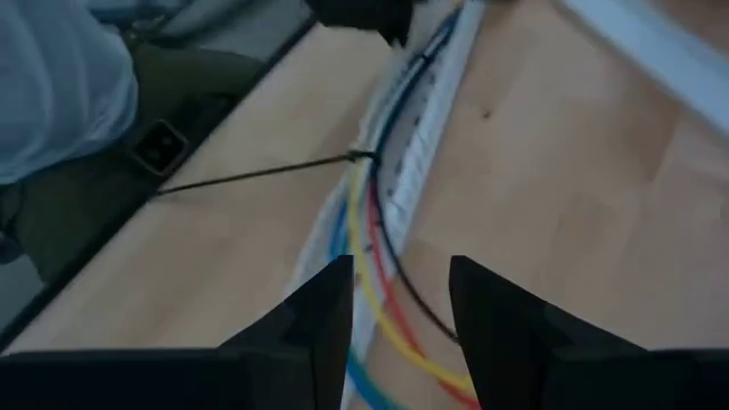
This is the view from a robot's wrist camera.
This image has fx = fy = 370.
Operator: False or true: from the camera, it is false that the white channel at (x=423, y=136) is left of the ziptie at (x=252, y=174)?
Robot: true
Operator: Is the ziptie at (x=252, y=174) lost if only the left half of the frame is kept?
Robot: no
